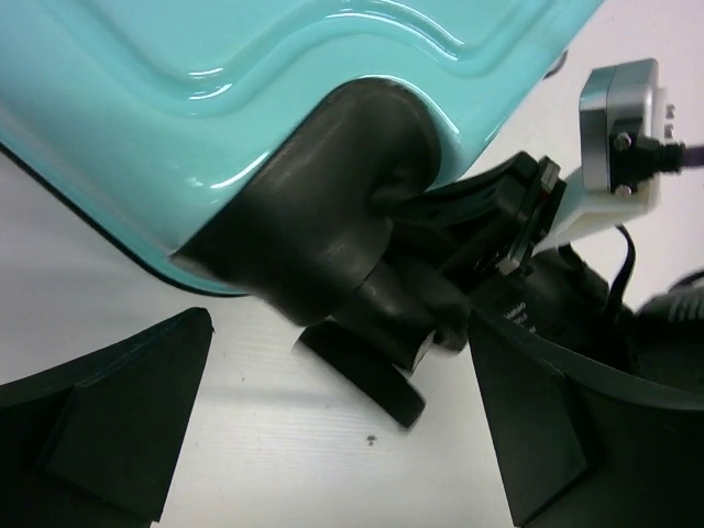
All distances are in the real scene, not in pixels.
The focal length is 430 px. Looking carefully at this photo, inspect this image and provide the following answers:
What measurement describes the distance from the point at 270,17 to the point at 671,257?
1.937 ft

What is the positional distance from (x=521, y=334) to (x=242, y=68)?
0.10 meters

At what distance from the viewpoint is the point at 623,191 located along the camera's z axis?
0.499 ft

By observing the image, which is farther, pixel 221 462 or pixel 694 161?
pixel 221 462

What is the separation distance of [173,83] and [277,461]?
313 mm

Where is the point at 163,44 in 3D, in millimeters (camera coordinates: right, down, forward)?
(-41, -49, 94)

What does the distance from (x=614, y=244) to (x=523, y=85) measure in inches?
16.85

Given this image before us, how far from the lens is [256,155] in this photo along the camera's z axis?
0.309ft

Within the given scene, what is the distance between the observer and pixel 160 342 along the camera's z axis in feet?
0.37

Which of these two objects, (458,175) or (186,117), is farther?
(458,175)

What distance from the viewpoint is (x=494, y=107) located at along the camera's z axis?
12.0cm

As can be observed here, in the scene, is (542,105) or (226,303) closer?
(226,303)

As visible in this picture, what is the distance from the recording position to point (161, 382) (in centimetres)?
11.2

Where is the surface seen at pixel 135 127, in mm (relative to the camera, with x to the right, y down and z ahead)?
(-44, -29, 88)

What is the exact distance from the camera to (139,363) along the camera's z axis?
0.332 feet

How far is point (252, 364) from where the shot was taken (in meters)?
0.33

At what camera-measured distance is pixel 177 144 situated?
0.09 m

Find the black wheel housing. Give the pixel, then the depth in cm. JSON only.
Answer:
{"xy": [331, 198], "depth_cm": 10.4}
